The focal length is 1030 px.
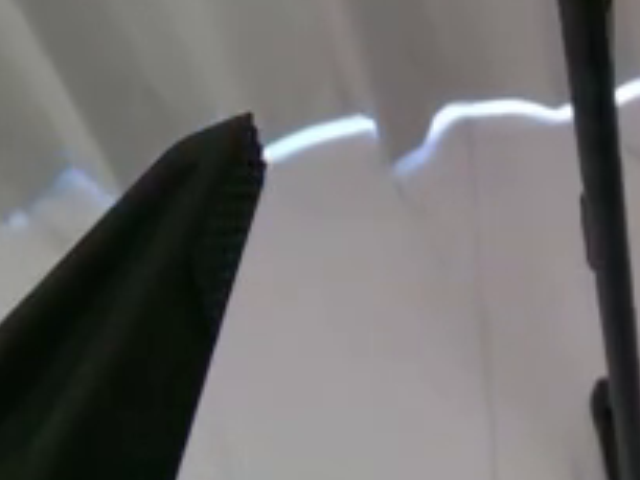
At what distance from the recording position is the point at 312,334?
130.3 cm

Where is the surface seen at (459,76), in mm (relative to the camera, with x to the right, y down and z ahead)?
(200, -231, 1427)

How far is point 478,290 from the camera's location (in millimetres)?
1279

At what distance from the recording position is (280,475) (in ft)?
3.88

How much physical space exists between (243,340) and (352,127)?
0.35 meters

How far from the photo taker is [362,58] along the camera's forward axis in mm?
1333

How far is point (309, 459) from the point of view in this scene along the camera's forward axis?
1185 millimetres

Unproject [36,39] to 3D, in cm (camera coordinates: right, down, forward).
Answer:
(-33.1, -24.7, 133.3)

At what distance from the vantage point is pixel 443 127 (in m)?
1.47

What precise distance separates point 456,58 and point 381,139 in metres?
0.15

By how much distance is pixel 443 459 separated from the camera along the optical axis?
1.13 metres

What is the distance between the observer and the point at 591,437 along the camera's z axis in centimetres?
109.5

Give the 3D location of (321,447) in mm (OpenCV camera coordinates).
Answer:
(10, 232, 1193)

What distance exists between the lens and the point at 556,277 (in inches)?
49.59
